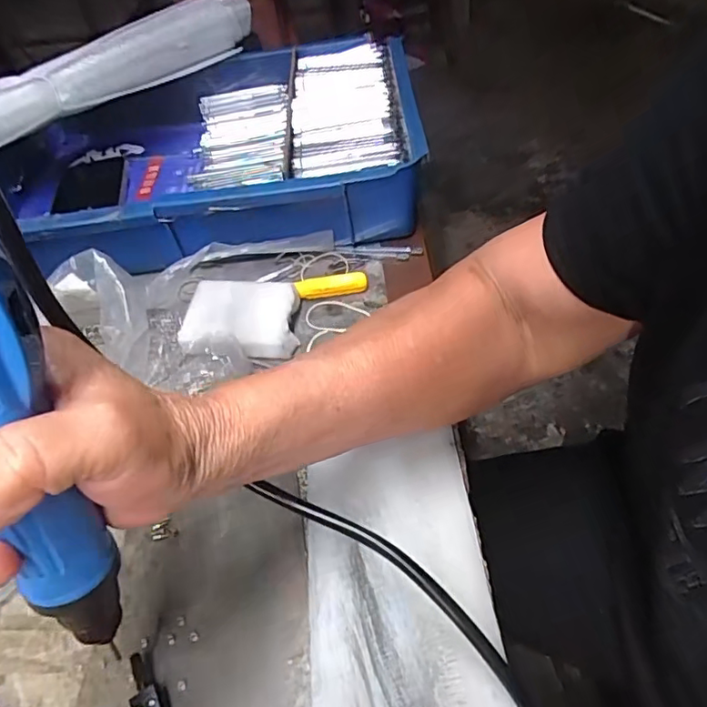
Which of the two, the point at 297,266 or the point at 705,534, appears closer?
the point at 705,534

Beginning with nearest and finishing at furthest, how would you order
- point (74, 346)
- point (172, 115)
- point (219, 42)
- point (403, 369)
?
point (74, 346) → point (403, 369) → point (219, 42) → point (172, 115)

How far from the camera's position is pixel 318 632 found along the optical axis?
0.290m

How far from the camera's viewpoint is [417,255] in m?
0.467

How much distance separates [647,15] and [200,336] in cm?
207.9

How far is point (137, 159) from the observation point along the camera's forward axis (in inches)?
24.33

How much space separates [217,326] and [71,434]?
249mm

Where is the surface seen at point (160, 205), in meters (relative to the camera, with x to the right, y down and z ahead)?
(-0.147, -0.114, 0.431)

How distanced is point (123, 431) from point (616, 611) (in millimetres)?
326

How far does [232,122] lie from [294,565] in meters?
0.485

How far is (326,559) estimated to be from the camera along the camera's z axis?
1.034 feet

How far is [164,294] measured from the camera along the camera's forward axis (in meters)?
0.448

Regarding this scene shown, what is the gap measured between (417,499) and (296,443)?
113 millimetres

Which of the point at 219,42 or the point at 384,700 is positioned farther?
the point at 219,42

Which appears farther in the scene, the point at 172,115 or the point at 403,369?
the point at 172,115

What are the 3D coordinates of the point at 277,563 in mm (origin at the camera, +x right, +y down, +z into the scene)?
(-43, 118, 326)

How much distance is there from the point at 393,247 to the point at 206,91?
30.2 centimetres

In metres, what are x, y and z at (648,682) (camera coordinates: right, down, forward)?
(0.171, 0.190, 0.330)

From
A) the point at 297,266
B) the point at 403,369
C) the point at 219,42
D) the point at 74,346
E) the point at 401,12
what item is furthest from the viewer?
the point at 401,12

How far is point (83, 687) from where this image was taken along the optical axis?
0.984ft

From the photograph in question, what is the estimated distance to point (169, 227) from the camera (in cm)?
45.3

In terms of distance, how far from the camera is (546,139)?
1570 millimetres

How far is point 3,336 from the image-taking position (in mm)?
156
